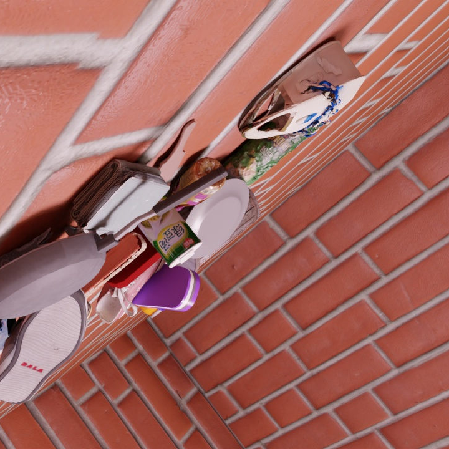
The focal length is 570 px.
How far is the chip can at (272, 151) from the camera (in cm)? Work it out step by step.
Opposite edges: (247, 184), (327, 119)
True span across the line of sight ≈ 19.8 cm
Apparent span = √((327 - 247)² + (184 - 119)²) = 103 px
Depth = focal length × true span / apparent span = 570 × 19.8 / 103 = 109.6 cm
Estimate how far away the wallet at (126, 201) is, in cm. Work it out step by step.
Opposite edges: (85, 230), (149, 166)
True span across the line of sight ≈ 11.7 cm
Apparent span = √((149 - 85)² + (230 - 166)²) = 91 px
Depth = focal length × true span / apparent span = 570 × 11.7 / 91 = 73.3 cm
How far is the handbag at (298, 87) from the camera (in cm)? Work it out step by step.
Opposite edges: (244, 137), (349, 57)
True span across the line of sight ≈ 21.5 cm
Apparent span = √((349 - 244)² + (137 - 57)²) = 132 px
Depth = focal length × true span / apparent span = 570 × 21.5 / 132 = 92.8 cm
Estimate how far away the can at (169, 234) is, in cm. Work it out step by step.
Opposite edges: (154, 215), (188, 259)
True span across the line of sight ≈ 9.0 cm
Apparent span = √((188 - 154)² + (259 - 215)²) = 56 px
Depth = focal length × true span / apparent span = 570 × 9.0 / 56 = 91.6 cm
